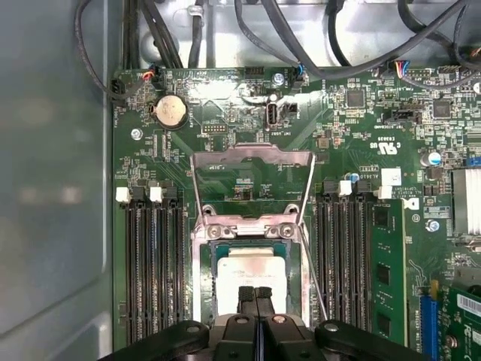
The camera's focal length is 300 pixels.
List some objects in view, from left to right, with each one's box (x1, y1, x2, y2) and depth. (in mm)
- black cable: [74, 0, 144, 100]; 157 mm
- green expansion card: [112, 68, 481, 359]; 178 mm
- black memory slot: [125, 206, 137, 345]; 191 mm
- black cable: [129, 0, 141, 69]; 214 mm
- black memory slot: [135, 202, 147, 341]; 192 mm
- black cable: [141, 2, 174, 68]; 209 mm
- black cable: [143, 0, 183, 68]; 208 mm
- black memory slot: [143, 203, 154, 336]; 192 mm
- black memory slot: [157, 208, 169, 329]; 192 mm
- black cable: [188, 0, 204, 68]; 211 mm
- metal CPU socket bracket: [190, 143, 315, 325]; 190 mm
- black cable: [262, 0, 468, 80]; 149 mm
- black cable: [326, 0, 351, 66]; 206 mm
- black memory slot: [332, 202, 343, 320]; 192 mm
- black cable: [398, 0, 457, 64]; 187 mm
- blue connector slot: [420, 296, 438, 361]; 187 mm
- black cable: [453, 5, 481, 71]; 191 mm
- blue connector slot: [467, 156, 481, 167]; 195 mm

